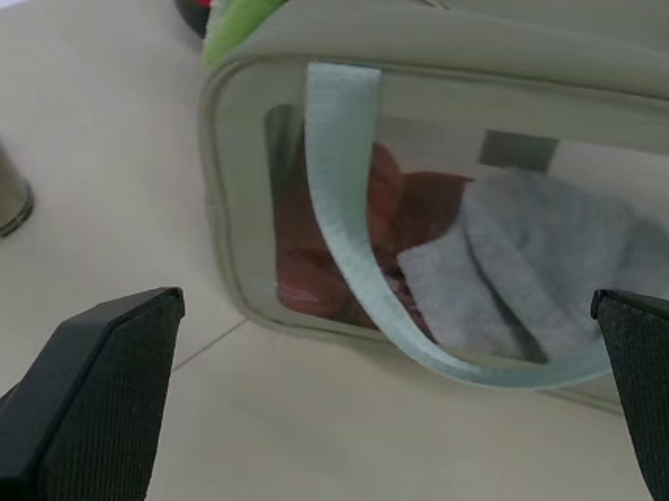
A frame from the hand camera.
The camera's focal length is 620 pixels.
i need the depth for the spot at column 337, row 204
A rough figure will do. Tell me briefly. The spot at column 337, row 204 sits about 235 millimeters away.
How far back from the lens is the spot at column 270, row 362? A rough figure will do. Tell me briefly. 298 millimeters from the camera.
I'd like the distance from the camera to the spot at column 658, row 412. A rough figure will do. Tell me briefly. About 84 millimeters from the camera.
Find the depth of the spot at column 361, row 47. A rough figure will do. Tell me briefly. About 206 millimeters from the camera.
Tell me how far into the scene the spot at column 137, row 431 sits, measured from the camera. A rough figure will do. Tell me briefly. About 80 millimeters from the camera.
Estimate the distance between the camera and the spot at column 257, row 43. A rough figure will do. Tell me briefly. Looks like 215 millimeters.
